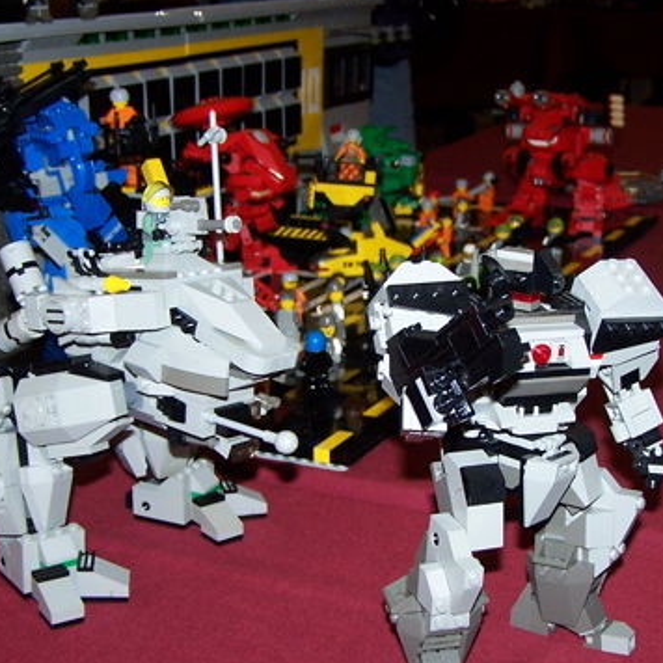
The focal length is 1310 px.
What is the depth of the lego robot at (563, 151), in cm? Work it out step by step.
Endpoints: (572, 93), (572, 238)
Physical span ≈ 15.4 cm
Apparent span = 238 - 93 = 145 px
Depth = focal length × physical span / apparent span = 1310 × 15.4 / 145 = 139.1 cm
